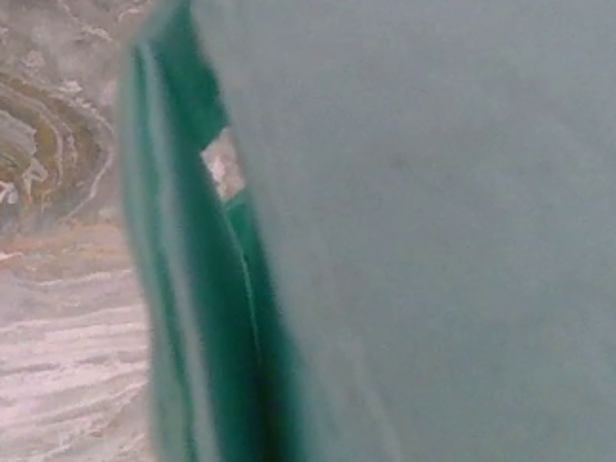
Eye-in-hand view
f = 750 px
A string stretched from the spot at pixel (54,244) to the spot at pixel (61,293) would measure 2.0 centimetres.
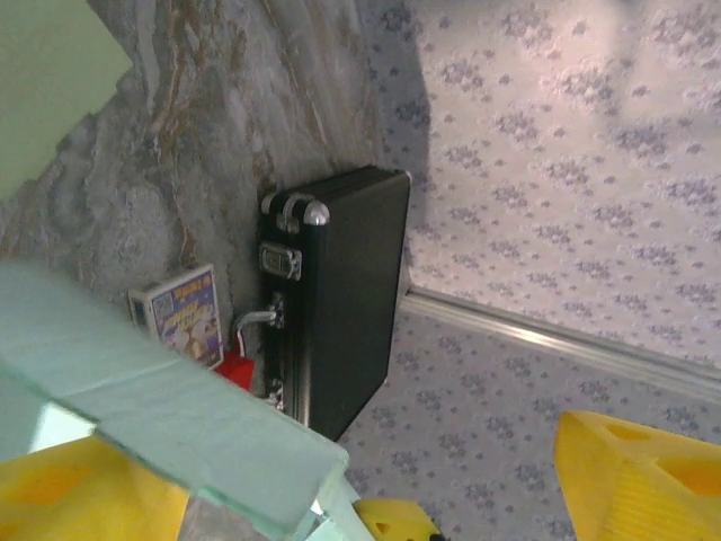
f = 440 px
A string stretched from the spot at pixel (505,262) to the spot at pixel (445,324) would measure 21.3 centimetres.
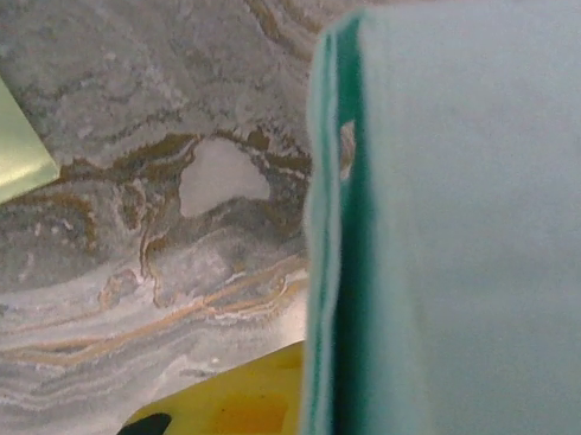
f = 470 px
A string stretched from the spot at pixel (214,55) to the spot at pixel (19,400) would measure 8.8 centimetres.
